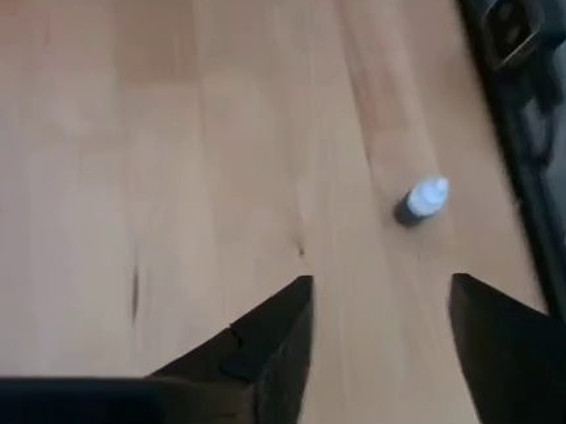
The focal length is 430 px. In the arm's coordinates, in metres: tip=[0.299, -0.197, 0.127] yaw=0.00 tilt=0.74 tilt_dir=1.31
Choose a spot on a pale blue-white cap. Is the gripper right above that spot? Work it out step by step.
Pale blue-white cap: pixel (428, 196)
Where the gripper would land: (306, 340)
Gap right in the image ≈ 0.055 m
Gap up in the image ≈ 0.069 m
Image right, in the arm's axes = (cos(yaw), sin(yaw)) = (cos(0.00), sin(0.00)) = (1.000, 0.000)
Image up, in the arm's axes = (-sin(yaw), cos(yaw)) = (0.000, 1.000)
Move = gap right · image right + gap up · image up = 0.055 · (1.000, 0.000) + 0.069 · (0.000, 1.000) = (0.055, 0.069) m
Target = tip + move = (0.299, -0.197) + (0.055, 0.069) = (0.354, -0.128) m
Length of the move = √(0.055² + 0.069²) = 0.088 m
Lined up (within 0.02 m)? 0.088 ≥ 0.02, so no
